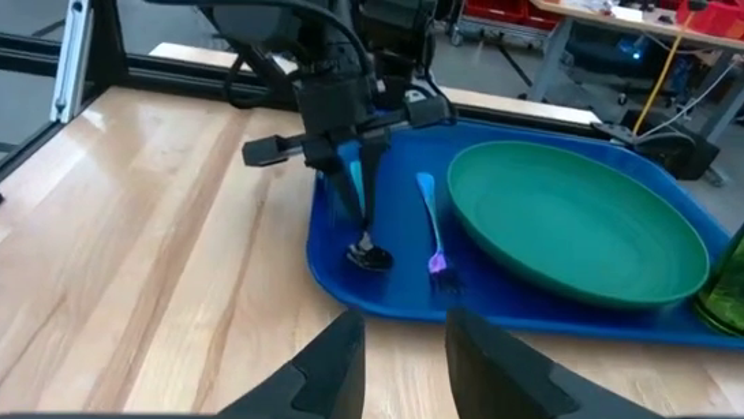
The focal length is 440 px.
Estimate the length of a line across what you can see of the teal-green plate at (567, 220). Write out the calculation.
Actual size ≈ 23.5 cm
Edges: (451, 165), (698, 288)
Size in pixels = √((698 - 451)² + (288 - 165)²) = 276 px
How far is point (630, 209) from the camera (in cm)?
46.4
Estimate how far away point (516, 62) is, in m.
3.591
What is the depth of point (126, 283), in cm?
31.4
